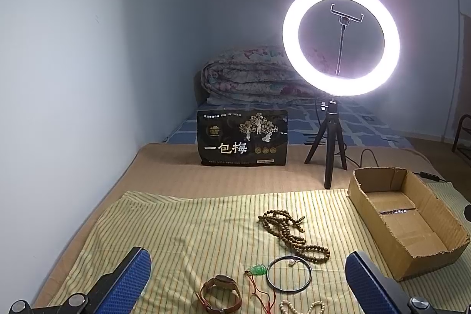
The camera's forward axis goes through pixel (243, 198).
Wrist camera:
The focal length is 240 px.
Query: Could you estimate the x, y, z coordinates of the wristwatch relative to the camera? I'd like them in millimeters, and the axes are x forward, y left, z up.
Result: (318, 36, -162)
